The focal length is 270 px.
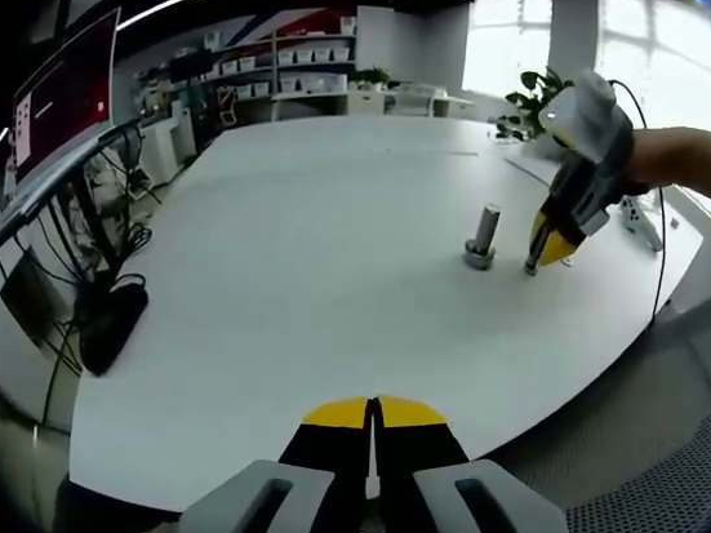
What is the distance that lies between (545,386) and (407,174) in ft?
1.373

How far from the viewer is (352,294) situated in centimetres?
24.9

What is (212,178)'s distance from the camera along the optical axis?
0.502 meters

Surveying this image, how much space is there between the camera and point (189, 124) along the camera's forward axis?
9.558 ft

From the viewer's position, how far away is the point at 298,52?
10.974ft

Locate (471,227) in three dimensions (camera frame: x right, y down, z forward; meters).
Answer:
(0.156, -0.053, 0.342)

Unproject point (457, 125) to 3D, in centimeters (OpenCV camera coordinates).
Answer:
(42.0, -59.5, 97.9)

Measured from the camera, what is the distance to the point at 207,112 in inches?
128.16

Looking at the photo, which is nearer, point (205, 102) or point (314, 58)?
point (205, 102)

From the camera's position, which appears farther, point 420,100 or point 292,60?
point 292,60

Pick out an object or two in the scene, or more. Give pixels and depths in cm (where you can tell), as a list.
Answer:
- mesh chair (662, 479)
- stud (487, 227): 24.9 cm
- bench (301, 272): 27.2 cm

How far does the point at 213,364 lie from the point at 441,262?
0.243 meters

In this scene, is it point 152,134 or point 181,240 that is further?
point 152,134

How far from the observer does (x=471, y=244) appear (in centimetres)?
27.7

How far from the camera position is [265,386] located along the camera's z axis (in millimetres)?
178

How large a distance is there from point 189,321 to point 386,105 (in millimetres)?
3137

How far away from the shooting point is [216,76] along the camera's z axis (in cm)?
329.7

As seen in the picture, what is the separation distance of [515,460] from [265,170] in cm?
58.1
